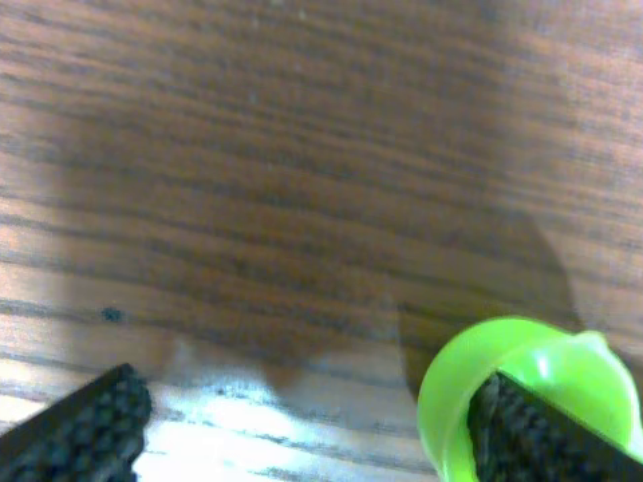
What's the distance from my viewpoint to the point at column 74, row 269? Use cm. No need to be exact. Answer: roughly 10 cm
What's the distance from my viewpoint to the green cup at column 490, row 351? Use cm. No need to be exact. Answer: roughly 10 cm
What's the distance from my viewpoint to the point at column 370, row 459? Use cm. No need to be exact. Answer: roughly 12 cm
What's the distance from my viewpoint to the point at column 381, row 292? Use cm. No need to be exact. Answer: roughly 11 cm
What's the distance from my viewpoint to the point at column 291, row 24? Use cm. No need to be exact. Answer: roughly 10 cm
What's the distance from my viewpoint to the point at column 366, row 407? Use cm. No need to be exact. Answer: roughly 11 cm
